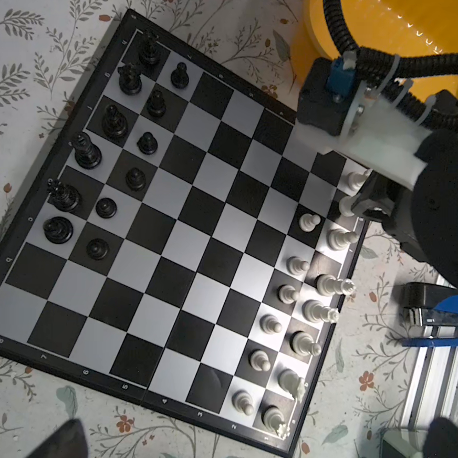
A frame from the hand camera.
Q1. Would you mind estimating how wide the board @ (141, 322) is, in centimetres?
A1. Looks like 25.4 centimetres.

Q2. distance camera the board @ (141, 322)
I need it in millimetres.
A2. I'd say 289 millimetres.

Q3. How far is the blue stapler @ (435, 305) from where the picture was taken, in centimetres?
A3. The blue stapler @ (435, 305) sits about 36.0 centimetres away.

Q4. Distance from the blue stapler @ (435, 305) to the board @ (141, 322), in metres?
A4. Somewhere around 0.285 metres.

